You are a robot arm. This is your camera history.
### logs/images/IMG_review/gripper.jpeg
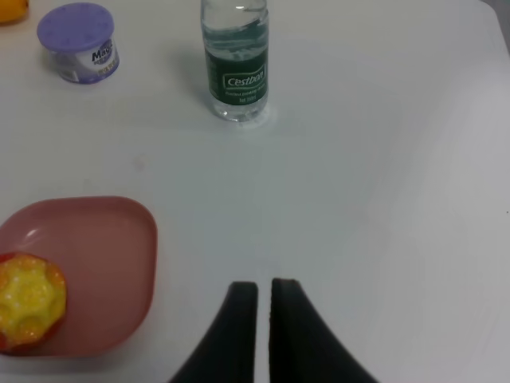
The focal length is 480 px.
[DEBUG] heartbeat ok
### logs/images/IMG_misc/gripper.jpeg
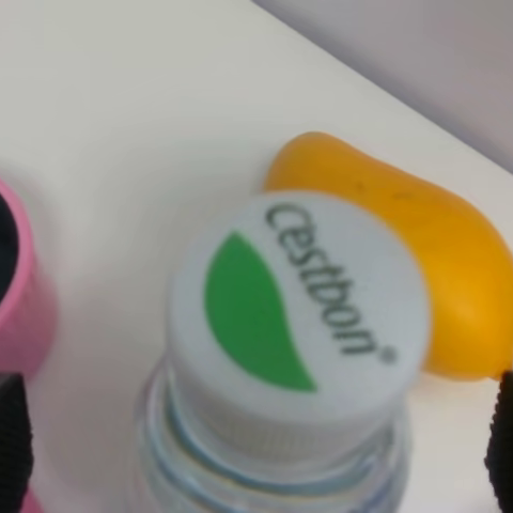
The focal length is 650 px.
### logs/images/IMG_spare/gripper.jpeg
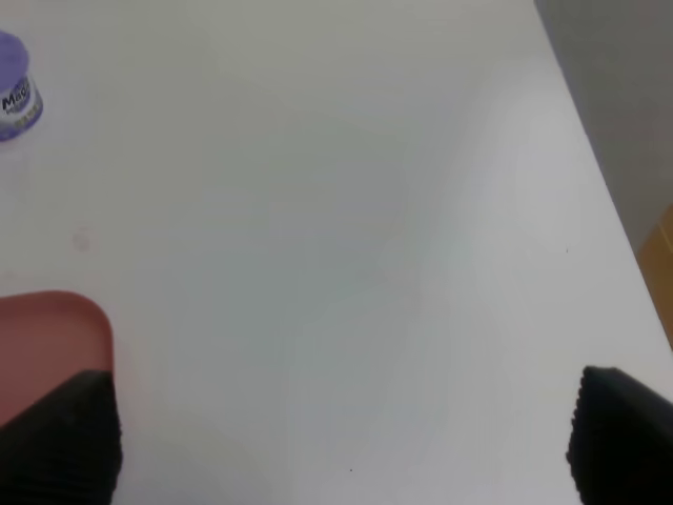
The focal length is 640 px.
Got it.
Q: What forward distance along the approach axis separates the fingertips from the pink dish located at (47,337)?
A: 0.249 m
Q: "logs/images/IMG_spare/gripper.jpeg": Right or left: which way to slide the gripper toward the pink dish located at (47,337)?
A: Left
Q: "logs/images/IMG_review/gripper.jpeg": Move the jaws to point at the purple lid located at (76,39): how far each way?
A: Left by 0.161 m, up by 0.028 m
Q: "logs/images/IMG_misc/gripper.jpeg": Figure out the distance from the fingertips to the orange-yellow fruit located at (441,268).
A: 0.132 m
